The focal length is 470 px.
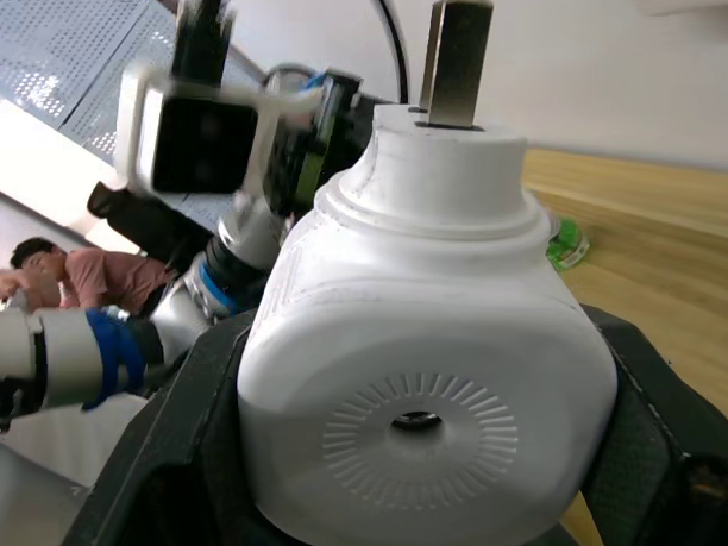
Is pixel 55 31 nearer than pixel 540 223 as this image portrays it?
No

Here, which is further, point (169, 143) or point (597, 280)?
point (597, 280)

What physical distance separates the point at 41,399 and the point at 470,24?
32.9cm

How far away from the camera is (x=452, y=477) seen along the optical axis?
0.075 metres

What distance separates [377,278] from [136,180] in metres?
0.149

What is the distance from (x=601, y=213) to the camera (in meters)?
0.442

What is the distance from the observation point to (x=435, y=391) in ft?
0.221

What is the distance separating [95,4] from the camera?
1.075 m

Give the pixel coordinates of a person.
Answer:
[51,270]

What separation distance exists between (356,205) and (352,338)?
2.1cm

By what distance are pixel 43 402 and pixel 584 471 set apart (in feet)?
1.059

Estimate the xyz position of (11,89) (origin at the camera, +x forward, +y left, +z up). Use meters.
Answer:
(1.101, 0.851, 0.442)

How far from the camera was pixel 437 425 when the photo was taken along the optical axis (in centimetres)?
7.5

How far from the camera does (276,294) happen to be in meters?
0.071

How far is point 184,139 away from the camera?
0.563 ft

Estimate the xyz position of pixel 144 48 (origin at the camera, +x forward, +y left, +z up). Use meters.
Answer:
(1.162, 0.558, 0.571)

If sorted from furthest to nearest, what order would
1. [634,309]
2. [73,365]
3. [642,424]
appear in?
[634,309] > [73,365] > [642,424]

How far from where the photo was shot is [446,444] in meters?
0.073
